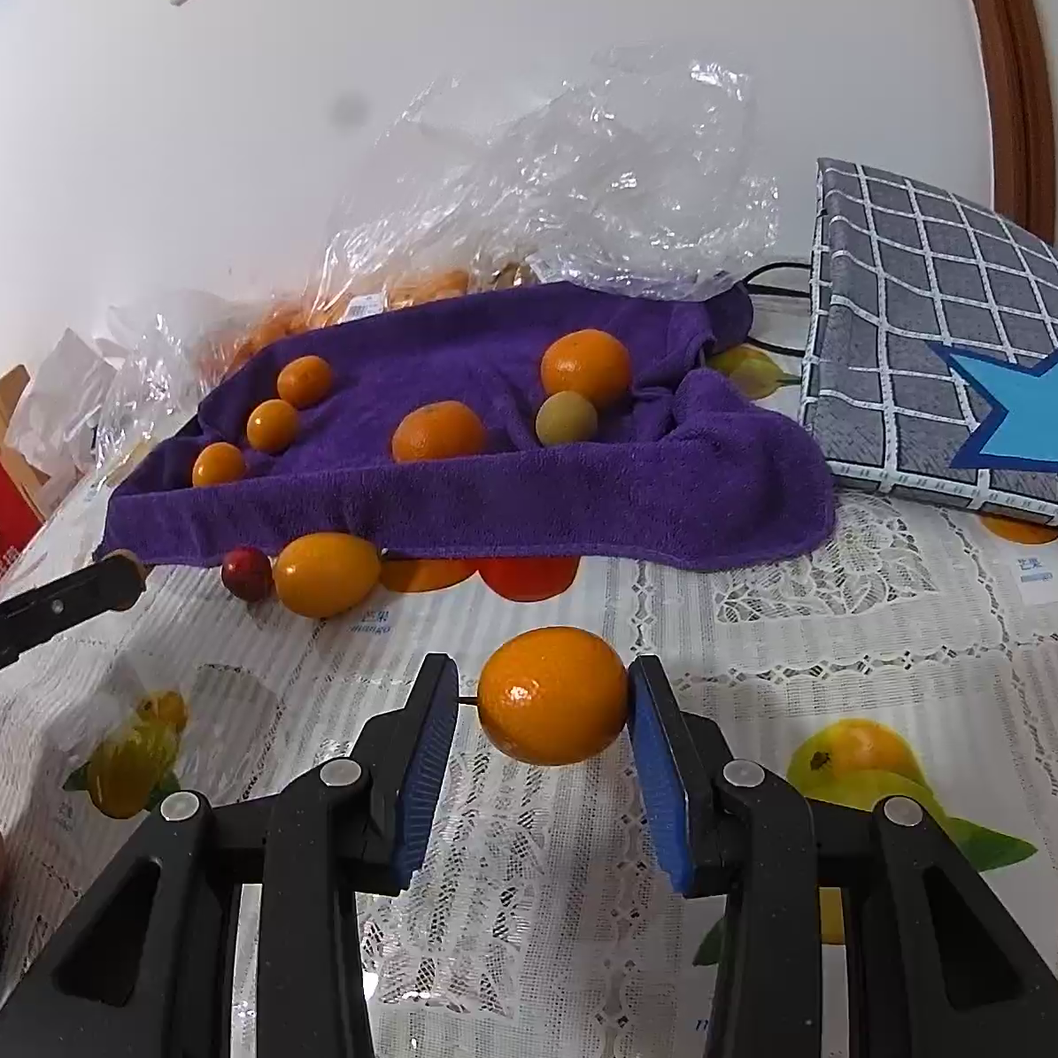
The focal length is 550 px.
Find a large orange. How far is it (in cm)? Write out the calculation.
Position in the image: (440, 429)
Opposite edges: (393, 436), (482, 424)
Size in the image = √((482 − 393)² + (436 − 424)²) = 90 px
Physical size ≈ 4.0 cm
Depth = focal length × physical size / size in the image = 550 × 4.0 / 90 = 24.4 cm
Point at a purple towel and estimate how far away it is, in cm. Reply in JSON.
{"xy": [691, 477], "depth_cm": 16.9}
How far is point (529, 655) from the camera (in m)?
0.106
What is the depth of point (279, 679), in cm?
18.2
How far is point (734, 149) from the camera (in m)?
0.253
